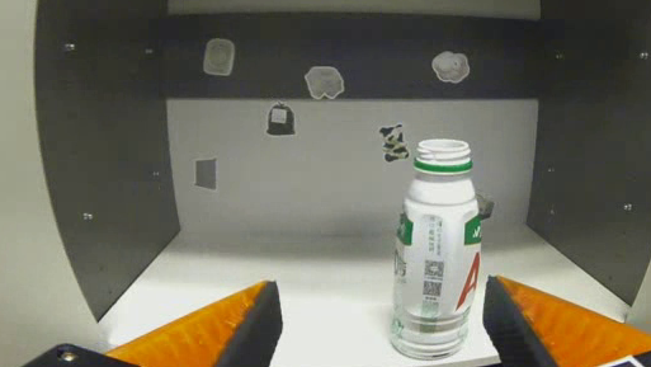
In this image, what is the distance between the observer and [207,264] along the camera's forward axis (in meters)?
0.466

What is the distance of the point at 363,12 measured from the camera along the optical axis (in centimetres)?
44.8

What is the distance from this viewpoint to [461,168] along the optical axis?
245 millimetres

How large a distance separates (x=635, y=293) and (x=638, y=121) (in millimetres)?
188

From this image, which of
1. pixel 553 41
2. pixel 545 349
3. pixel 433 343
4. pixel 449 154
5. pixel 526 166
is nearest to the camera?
pixel 545 349

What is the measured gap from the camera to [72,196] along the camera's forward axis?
29.1 centimetres

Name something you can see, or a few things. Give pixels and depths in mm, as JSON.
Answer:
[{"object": "bottle", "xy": [435, 250], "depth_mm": 255}]

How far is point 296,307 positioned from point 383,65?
329 millimetres

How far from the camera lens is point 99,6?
29.4 cm

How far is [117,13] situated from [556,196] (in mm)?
551

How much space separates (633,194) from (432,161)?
0.224 meters

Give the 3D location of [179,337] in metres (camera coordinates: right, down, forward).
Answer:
(-0.047, 0.057, 0.116)

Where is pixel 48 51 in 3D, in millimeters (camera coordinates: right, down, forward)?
(-210, -93, 236)

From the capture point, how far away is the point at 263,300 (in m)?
0.151

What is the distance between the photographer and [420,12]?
44.6cm

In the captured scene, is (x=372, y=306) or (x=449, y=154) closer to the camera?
(x=449, y=154)

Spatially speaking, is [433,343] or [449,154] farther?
[433,343]

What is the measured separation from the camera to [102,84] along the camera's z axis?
0.327 metres
